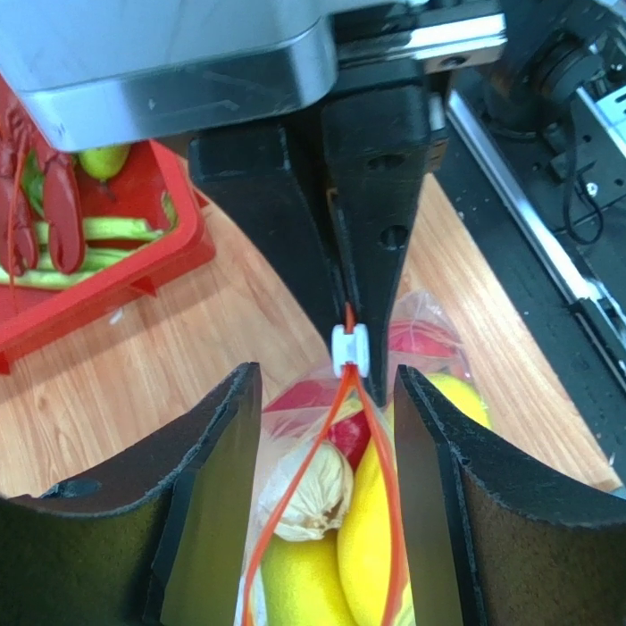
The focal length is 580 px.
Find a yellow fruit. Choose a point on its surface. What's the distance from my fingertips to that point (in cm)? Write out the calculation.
Where the fingertips would meet: pixel (327, 384), depth ≈ 14.9 cm
Yellow fruit: pixel (304, 596), depth ≈ 27.2 cm
Forward = object depth − fingertip depth = 27.2 − 14.9 = 12.3 cm
Right of the fingertips ≈ -1.1 cm
Down from the fingertips ≈ 11.6 cm
Straight-line distance = √(forward² + right² + down²) = √(12.3² + (-1.1)² + 11.6²) = 16.9 cm
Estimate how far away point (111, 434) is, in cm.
46.1
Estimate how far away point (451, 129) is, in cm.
45.4
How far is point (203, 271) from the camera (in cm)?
47.2
